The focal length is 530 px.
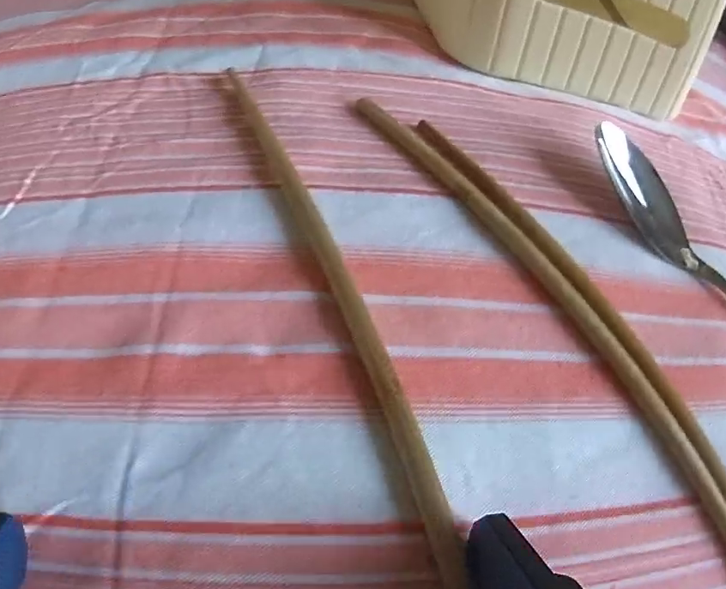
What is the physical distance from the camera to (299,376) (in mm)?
128

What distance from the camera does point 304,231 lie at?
15.9cm

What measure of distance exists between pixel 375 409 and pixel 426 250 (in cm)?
5.7

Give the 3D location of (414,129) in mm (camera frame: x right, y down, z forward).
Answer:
(22, -65, 204)

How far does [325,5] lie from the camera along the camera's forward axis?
275 mm

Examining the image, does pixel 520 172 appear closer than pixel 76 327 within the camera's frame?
No

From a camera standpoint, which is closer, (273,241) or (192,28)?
(273,241)

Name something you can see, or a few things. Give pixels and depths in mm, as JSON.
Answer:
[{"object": "striped-cloth worktop", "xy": [75, 334], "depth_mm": 124}, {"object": "single chopstick", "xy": [372, 351], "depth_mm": 136}]

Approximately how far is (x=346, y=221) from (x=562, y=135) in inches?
4.98

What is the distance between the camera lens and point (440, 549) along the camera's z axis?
107 millimetres

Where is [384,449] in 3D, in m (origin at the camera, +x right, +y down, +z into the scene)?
(0.006, 0.036, 0.120)

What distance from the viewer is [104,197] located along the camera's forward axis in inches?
6.19

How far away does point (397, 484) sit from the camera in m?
0.12

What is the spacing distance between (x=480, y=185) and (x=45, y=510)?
0.555ft

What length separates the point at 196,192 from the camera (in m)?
0.16

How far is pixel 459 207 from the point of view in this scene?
17.8cm

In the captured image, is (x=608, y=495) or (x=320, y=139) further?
(x=320, y=139)
